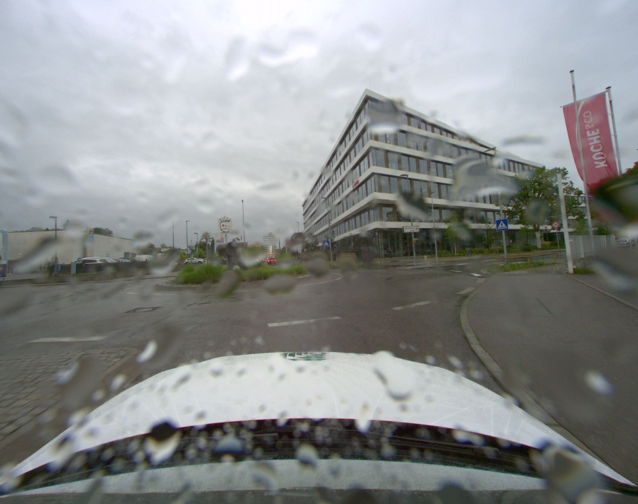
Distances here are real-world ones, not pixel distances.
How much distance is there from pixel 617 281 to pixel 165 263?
42.9m

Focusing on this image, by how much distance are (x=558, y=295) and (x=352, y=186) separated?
168ft

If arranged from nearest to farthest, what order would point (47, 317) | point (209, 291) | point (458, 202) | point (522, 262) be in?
point (47, 317), point (209, 291), point (522, 262), point (458, 202)

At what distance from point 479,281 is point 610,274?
394cm

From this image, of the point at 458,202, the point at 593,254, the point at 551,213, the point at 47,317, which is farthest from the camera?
the point at 458,202

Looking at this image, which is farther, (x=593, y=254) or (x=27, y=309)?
(x=27, y=309)

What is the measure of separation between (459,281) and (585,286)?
400cm

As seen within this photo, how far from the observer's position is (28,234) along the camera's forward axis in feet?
136

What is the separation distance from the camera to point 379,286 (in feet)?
38.4

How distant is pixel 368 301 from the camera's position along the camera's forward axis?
805 centimetres

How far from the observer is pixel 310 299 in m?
8.77

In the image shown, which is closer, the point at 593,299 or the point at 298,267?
the point at 593,299

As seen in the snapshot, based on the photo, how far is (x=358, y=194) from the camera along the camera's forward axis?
180 feet

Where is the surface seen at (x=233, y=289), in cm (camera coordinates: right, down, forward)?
(-395, 167, 1292)

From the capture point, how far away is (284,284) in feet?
44.8

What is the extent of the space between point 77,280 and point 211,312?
73.1ft

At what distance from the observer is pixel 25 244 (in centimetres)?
4127

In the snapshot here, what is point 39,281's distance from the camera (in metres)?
19.9

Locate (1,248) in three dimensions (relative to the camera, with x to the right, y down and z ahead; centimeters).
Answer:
(-3853, -45, 3227)

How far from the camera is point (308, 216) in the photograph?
34.1 m

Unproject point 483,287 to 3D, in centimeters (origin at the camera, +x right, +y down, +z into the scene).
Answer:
(514, 109, 963)

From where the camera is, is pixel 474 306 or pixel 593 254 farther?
pixel 593 254

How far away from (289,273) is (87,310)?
916cm
